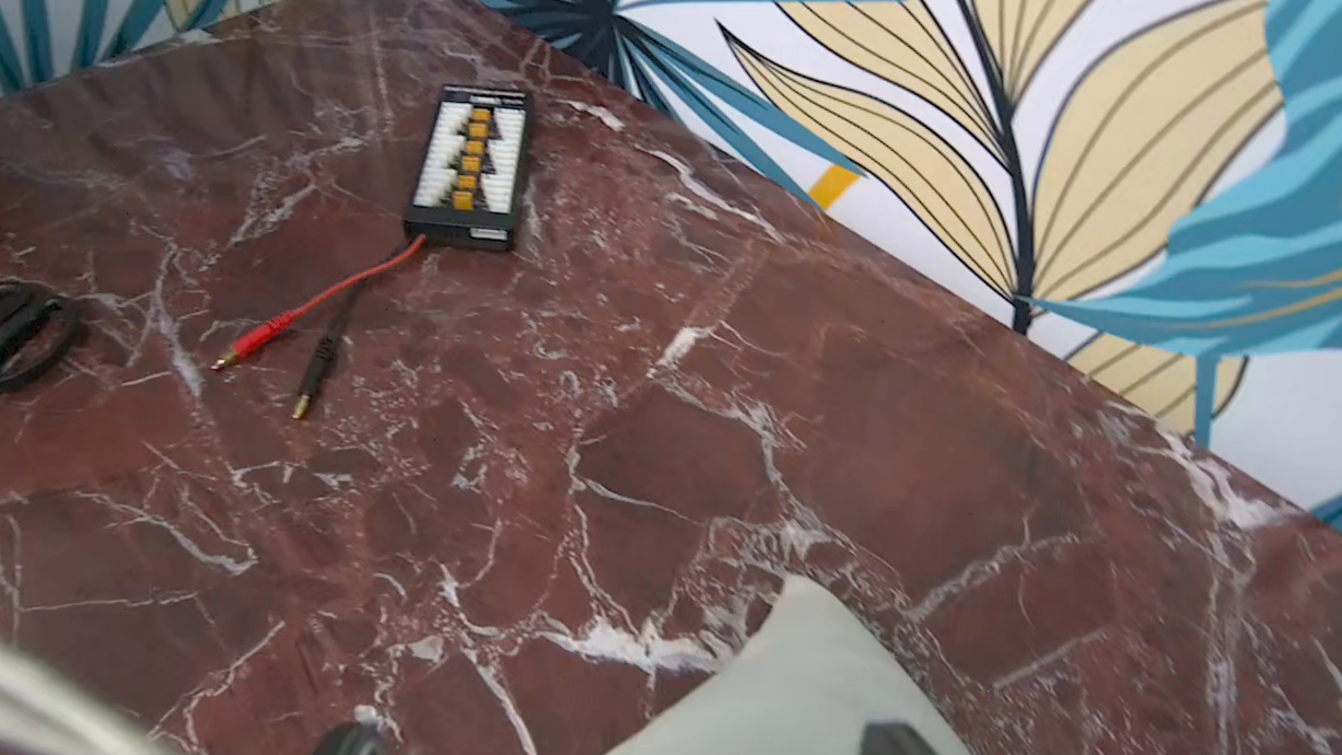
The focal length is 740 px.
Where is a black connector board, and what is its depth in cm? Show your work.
Location: (471, 175)
Opposite edges: (423, 157), (524, 174)
Size in the image = √((524 - 423)² + (174 - 157)²) = 102 px
Physical size ≈ 6.7 cm
Depth = focal length × physical size / size in the image = 740 × 6.7 / 102 = 48.6 cm
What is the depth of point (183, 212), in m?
0.459
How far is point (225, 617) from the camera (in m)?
0.311
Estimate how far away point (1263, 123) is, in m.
0.342
